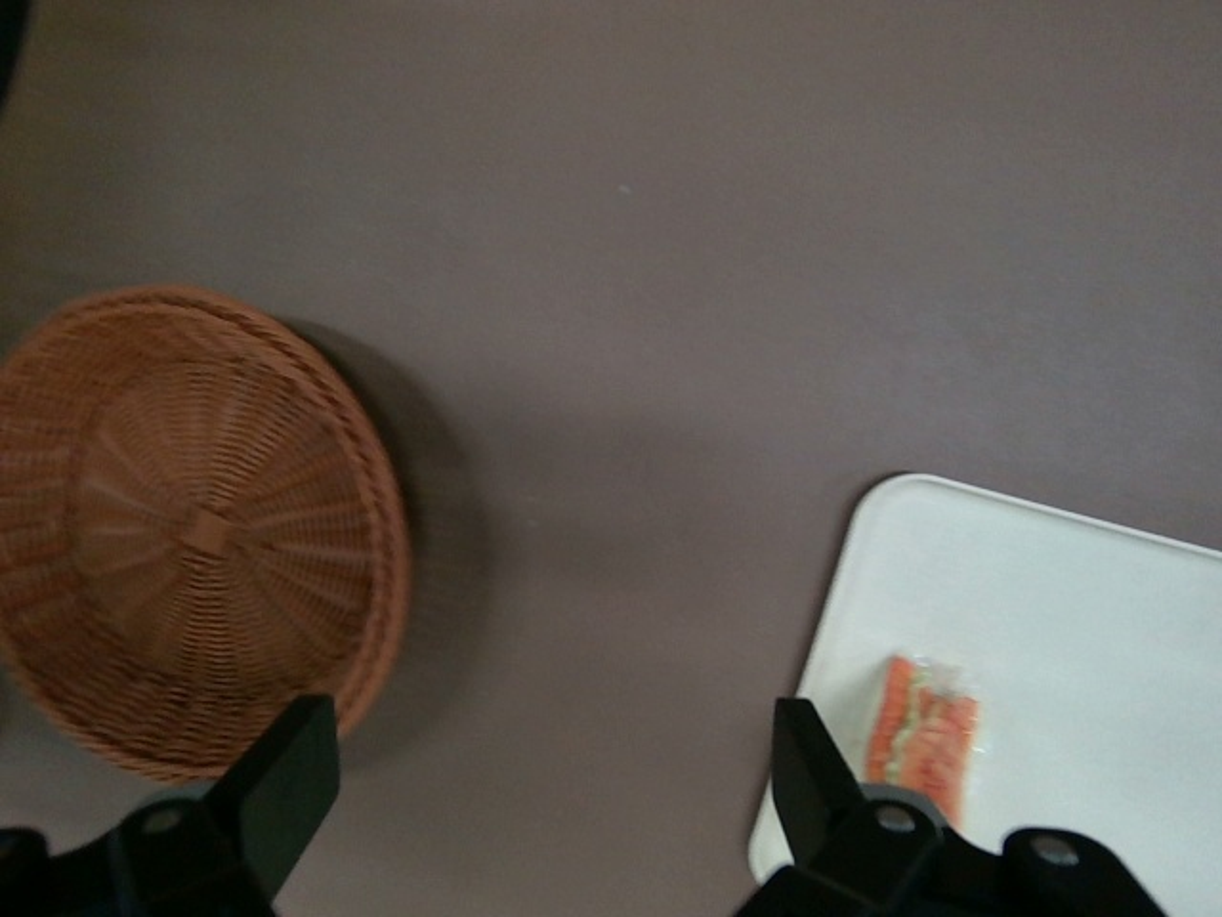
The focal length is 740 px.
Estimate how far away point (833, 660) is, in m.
0.418
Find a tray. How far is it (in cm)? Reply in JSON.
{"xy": [1089, 614], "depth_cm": 39.3}
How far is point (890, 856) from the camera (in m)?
0.095
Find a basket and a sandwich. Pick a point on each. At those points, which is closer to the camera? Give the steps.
Basket: at (180, 528), depth ≈ 46.0 cm
Sandwich: at (927, 719), depth ≈ 38.1 cm
Depths: 38.1 < 46.0
Closer: sandwich
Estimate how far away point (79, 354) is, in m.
0.430
